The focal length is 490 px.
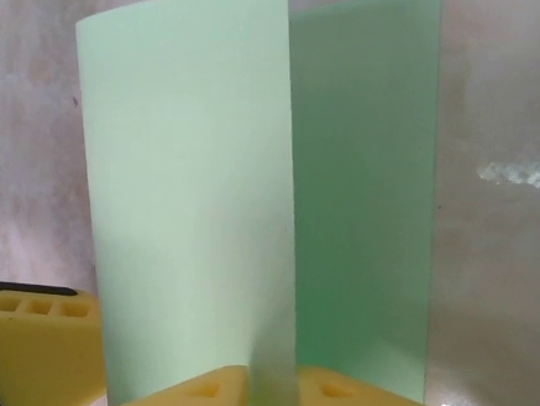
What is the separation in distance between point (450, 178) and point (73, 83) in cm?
17.6

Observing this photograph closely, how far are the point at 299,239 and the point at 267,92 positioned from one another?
0.046m

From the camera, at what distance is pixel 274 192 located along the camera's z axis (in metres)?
0.088

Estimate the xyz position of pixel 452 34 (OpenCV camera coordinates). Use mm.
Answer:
(34, -31, 89)

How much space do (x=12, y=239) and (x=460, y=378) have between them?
0.281 metres

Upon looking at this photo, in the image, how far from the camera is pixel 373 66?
0.102m

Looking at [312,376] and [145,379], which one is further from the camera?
[145,379]

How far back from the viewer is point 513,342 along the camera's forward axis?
86mm

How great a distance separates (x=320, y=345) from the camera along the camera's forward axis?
0.119m

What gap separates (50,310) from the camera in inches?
6.26

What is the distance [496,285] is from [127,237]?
0.078 m

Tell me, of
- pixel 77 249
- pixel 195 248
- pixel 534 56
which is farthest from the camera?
pixel 77 249

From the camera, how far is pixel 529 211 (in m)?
0.082

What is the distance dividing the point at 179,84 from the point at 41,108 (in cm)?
17.6

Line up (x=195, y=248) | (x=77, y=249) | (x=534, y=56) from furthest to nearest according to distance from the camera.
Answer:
(x=77, y=249) > (x=195, y=248) > (x=534, y=56)

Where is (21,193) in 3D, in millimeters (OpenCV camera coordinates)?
(-142, -5, 277)

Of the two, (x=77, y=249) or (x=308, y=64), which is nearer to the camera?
(x=308, y=64)

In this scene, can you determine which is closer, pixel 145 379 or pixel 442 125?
pixel 442 125

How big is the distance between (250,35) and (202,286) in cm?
5.0

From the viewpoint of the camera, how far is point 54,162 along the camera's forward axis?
0.771ft

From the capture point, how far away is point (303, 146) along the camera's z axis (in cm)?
11.8

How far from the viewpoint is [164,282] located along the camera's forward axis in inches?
4.22

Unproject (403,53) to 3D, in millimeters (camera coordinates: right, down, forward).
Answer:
(27, -30, 97)
